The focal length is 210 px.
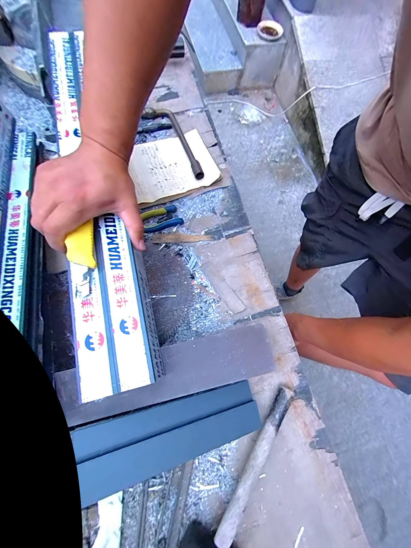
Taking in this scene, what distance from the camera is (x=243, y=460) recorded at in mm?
346

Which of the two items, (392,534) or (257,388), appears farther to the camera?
(392,534)

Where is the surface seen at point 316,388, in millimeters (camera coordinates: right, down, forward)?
(567, 592, 991)

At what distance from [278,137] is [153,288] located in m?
1.69

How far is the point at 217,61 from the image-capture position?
5.599 feet

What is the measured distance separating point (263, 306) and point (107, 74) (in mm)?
416

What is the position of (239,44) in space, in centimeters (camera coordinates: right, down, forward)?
(27.4, -174.9, 177.1)

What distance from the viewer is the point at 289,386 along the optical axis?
37.7 centimetres

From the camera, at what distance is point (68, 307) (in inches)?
18.31

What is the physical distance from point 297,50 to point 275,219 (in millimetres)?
1186

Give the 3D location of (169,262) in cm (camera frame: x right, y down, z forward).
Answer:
(-7.9, -2.1, 48.8)

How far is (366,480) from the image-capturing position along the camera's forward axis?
0.85 metres

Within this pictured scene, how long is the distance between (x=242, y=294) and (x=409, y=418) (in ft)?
4.14

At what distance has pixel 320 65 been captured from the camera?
1.46 meters

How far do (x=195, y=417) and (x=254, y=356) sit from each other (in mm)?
130

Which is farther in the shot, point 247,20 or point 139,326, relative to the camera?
point 247,20

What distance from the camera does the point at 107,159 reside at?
1.000 ft

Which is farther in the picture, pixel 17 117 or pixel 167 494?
pixel 17 117

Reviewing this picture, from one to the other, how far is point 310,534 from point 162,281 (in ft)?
1.70

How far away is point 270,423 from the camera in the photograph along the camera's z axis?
342mm

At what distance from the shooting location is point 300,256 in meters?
0.74

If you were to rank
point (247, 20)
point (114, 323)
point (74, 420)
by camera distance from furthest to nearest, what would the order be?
point (247, 20), point (74, 420), point (114, 323)

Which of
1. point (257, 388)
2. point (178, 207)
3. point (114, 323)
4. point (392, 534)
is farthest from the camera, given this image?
point (392, 534)
